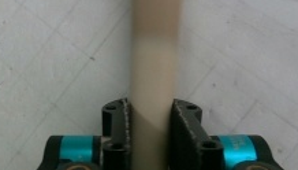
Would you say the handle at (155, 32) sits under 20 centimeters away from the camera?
yep
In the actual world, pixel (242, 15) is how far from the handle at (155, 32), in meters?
0.033 meters
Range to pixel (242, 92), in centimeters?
10.8 centimeters
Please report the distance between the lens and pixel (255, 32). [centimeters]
11.1 centimeters
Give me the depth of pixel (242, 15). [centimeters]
11.3 centimeters
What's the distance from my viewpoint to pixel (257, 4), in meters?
0.113 meters
